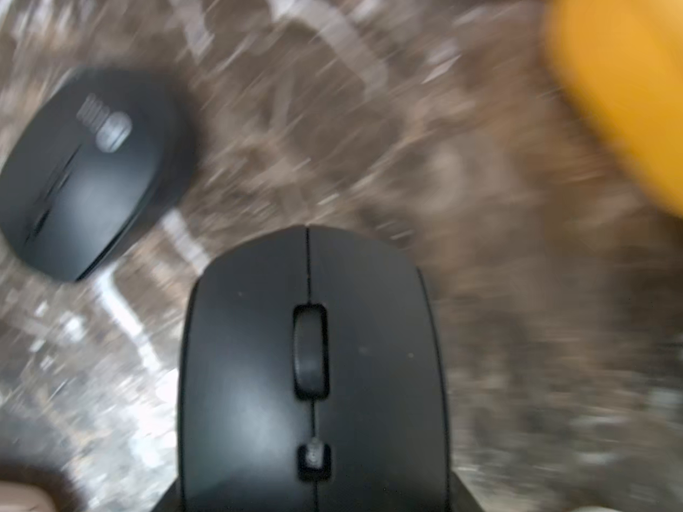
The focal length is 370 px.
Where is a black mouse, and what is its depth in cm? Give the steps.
Position in the image: (101, 164)
Edge pixels: (11, 246), (175, 92)
Size in the image = √((175 - 11)² + (246 - 92)²) = 225 px
True size ≈ 9.2 cm
Distance = focal length · true size / size in the image = 370 · 9.2 / 225 = 15.1 cm
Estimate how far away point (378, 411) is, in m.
0.07
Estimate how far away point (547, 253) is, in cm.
18.4
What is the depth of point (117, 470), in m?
0.17
